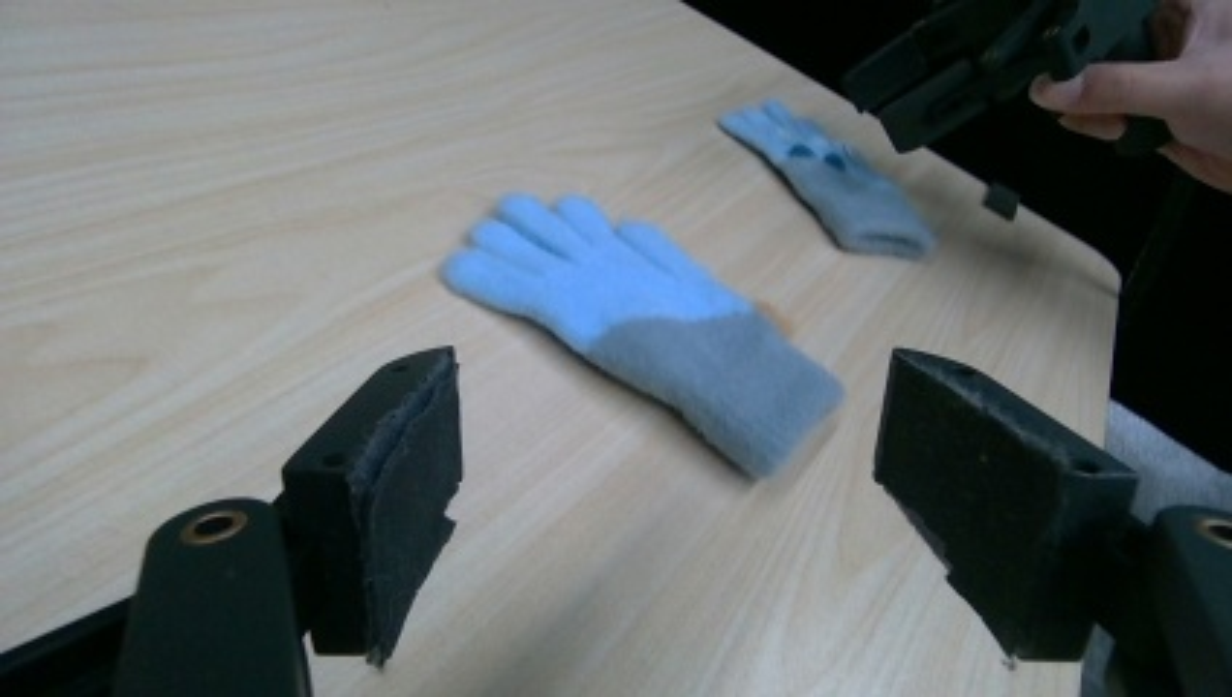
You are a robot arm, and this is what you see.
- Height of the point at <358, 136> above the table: 0.000m.
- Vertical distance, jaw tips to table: 0.064m.
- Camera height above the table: 0.142m.
